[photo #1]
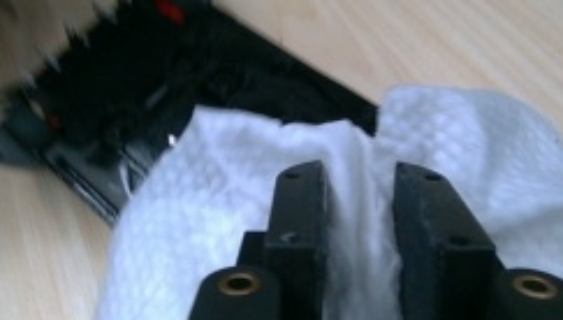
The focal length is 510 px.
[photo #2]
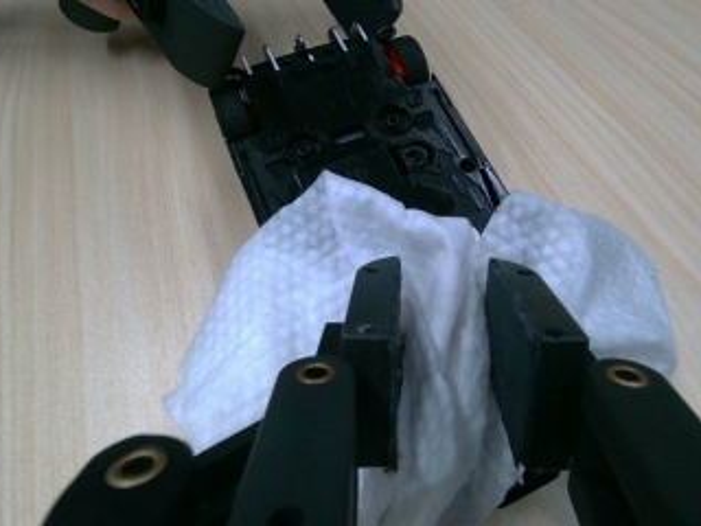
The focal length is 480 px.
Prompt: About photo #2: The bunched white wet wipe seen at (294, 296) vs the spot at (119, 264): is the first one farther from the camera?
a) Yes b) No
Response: b

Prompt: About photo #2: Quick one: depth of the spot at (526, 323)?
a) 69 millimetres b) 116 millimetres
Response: a

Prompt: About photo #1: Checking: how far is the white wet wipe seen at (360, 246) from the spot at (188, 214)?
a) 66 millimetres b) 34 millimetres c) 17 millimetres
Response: b

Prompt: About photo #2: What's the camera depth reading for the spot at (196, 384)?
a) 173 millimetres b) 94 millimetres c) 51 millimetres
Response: b

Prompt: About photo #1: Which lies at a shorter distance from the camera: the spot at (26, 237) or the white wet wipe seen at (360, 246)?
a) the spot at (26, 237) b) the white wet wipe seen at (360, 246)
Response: b

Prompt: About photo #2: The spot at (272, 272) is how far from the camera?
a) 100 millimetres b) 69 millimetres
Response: a

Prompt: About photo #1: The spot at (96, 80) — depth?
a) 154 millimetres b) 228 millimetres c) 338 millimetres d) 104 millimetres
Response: a

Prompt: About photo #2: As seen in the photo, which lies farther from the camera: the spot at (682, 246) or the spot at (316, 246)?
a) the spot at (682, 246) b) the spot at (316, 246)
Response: a

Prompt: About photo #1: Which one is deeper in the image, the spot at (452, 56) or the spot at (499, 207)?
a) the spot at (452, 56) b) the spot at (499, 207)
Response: a

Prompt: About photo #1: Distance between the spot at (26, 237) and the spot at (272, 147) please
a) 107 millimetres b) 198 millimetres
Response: a

